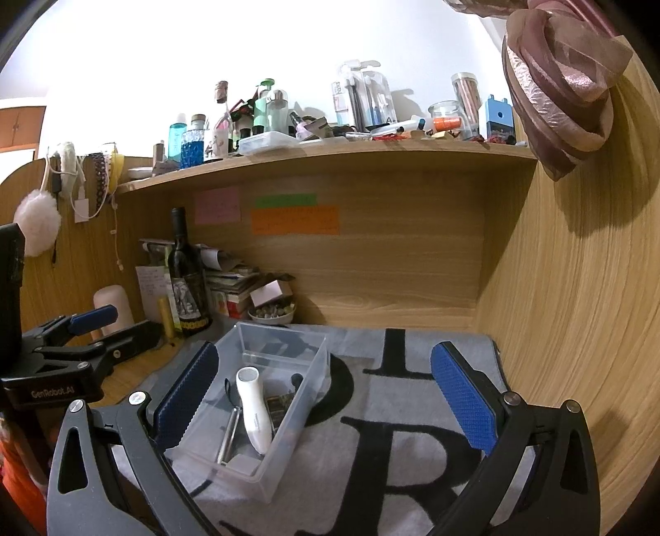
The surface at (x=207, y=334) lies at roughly 478 mm from the camera.
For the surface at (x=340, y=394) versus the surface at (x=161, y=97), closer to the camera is the surface at (x=340, y=394).
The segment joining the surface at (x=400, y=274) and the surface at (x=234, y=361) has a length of 375 mm.
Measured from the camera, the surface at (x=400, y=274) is 535 mm away.
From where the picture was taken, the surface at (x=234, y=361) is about 400 mm away.
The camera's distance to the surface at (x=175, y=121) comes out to 434 mm.
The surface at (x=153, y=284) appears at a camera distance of 512 mm.
